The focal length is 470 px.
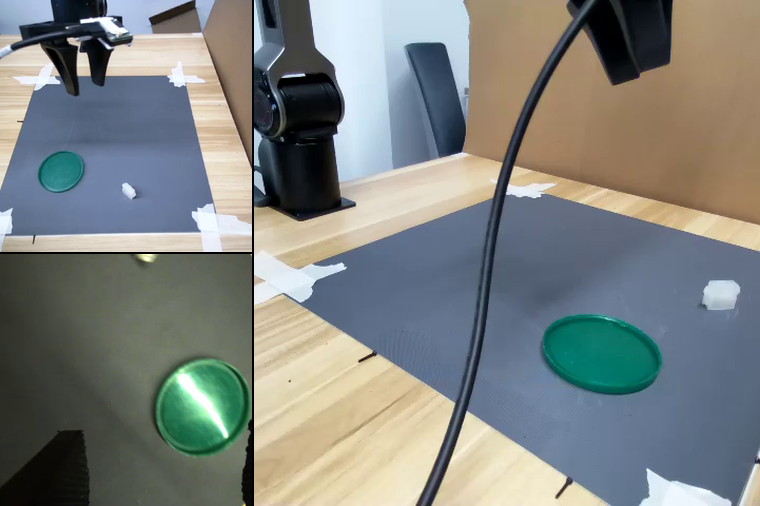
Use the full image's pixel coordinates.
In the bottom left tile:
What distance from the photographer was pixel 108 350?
311mm

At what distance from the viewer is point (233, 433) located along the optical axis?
332mm

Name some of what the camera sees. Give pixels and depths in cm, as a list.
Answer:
- lid (201, 405): 32.3 cm

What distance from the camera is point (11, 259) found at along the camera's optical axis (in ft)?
0.96

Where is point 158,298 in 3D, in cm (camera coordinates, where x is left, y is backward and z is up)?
(-2.2, -31.0, 5.4)

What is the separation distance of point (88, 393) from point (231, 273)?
0.13 metres

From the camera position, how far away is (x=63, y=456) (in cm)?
10.4

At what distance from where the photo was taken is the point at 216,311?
0.32 meters

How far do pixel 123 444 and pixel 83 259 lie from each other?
0.411 ft

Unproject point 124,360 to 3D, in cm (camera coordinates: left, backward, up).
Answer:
(0.1, -31.4, 1.3)

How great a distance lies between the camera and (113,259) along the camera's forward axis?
303 millimetres

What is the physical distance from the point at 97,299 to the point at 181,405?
9.1 centimetres

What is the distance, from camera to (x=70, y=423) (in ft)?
1.03

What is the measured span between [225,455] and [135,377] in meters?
0.09

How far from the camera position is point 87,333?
0.31 meters
